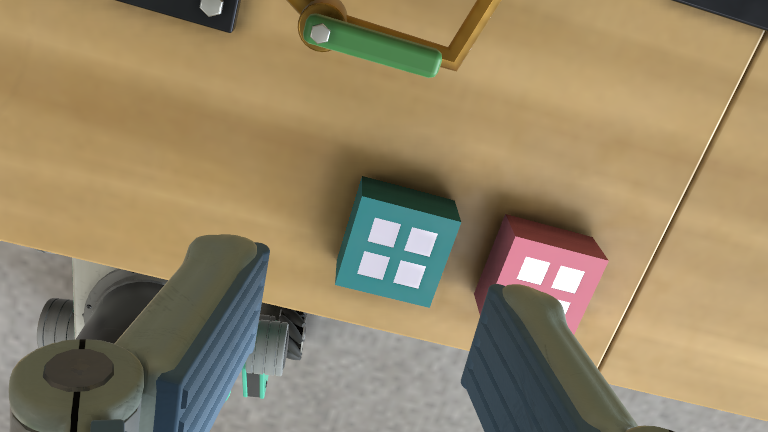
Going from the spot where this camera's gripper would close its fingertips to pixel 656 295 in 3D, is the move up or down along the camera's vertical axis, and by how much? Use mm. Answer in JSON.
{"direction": "down", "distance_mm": 34}

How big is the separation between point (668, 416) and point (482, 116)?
1456mm

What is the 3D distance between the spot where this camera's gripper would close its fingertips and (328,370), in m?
1.506

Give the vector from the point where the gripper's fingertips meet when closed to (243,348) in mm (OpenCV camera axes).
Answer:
(-22, 0, -2)

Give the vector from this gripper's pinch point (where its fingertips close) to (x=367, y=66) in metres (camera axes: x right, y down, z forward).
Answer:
(-0.008, -0.114, 0.314)

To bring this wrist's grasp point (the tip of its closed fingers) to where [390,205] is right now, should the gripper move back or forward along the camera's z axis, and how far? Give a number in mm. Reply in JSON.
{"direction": "forward", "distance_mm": 314}

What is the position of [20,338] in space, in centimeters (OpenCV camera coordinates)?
(-77.9, 26.2, 153.6)

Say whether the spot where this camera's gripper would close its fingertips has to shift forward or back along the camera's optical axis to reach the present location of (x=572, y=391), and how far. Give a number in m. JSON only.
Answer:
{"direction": "back", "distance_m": 0.021}

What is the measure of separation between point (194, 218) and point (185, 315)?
38.9cm

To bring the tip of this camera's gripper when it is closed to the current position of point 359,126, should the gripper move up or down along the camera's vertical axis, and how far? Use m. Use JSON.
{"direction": "up", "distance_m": 0.079}

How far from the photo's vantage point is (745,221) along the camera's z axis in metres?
0.489

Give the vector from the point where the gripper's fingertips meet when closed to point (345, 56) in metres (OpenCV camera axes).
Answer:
(-0.021, -0.120, 0.311)

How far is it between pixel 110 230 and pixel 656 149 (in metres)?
0.364

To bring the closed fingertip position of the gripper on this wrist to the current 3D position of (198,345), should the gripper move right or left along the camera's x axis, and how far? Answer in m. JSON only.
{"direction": "left", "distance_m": 0.023}

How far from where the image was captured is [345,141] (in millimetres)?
458

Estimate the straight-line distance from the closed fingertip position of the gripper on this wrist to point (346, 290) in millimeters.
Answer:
379

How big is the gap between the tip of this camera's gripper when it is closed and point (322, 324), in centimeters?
143.9

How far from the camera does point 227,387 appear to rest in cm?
11.7

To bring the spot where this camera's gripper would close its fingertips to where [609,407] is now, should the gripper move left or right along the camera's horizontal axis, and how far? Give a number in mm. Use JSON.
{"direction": "right", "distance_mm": 35}

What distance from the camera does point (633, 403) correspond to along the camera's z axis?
1652 millimetres
